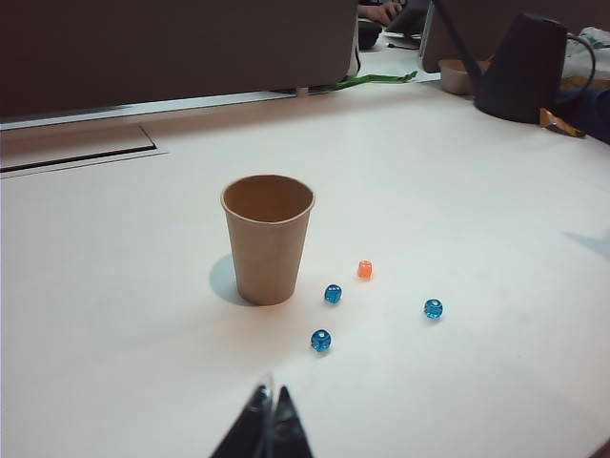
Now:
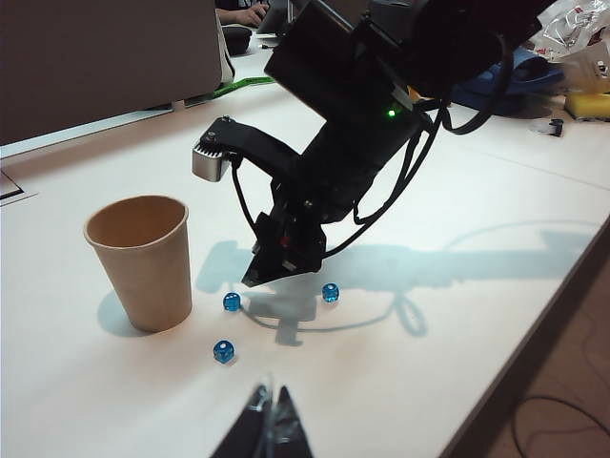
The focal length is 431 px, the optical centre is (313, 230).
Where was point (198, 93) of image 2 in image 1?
[325, 82]
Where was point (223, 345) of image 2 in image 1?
[322, 335]
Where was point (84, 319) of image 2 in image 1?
[197, 277]
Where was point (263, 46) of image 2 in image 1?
[390, 44]
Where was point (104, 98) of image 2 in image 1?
[238, 74]
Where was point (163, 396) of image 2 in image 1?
[260, 368]
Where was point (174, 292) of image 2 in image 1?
[286, 272]
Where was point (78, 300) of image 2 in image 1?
[194, 258]
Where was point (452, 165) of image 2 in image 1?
[581, 202]
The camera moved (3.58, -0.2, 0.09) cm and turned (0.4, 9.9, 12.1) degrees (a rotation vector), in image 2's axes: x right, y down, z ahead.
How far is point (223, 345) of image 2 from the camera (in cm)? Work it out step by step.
Same point in image 1: (322, 335)
Lens distortion: small
Corrected for the turn = (322, 335) rotated by (-0.4, -9.9, -12.1) degrees = (270, 343)
Shift in x = 270 − 223 = 47 px
Pixels from centre = 270 − 313 = -43 px
Depth = (focal length × move right − pixels from centre × move ahead) / shift = (431 × 3.58 − (-43) × 0.09) / 47 = (1542.98 − (-3.87)) / 47 = 1546.85 / 47 = 32.9 cm
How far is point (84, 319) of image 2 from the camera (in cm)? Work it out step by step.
Same point in image 1: (197, 277)
Lens distortion: small
Corrected for the turn = (197, 277) rotated by (-0.4, -9.9, -12.1) degrees = (127, 316)
Shift in x = 127 − 84 = 43 px
Pixels from centre = 127 − 313 = -186 px
Depth = (focal length × move right − pixels from centre × move ahead) / shift = (431 × 3.58 − (-186) × 0.09) / 43 = (1542.98 − (-16.74)) / 43 = 1559.72 / 43 = 36.3 cm
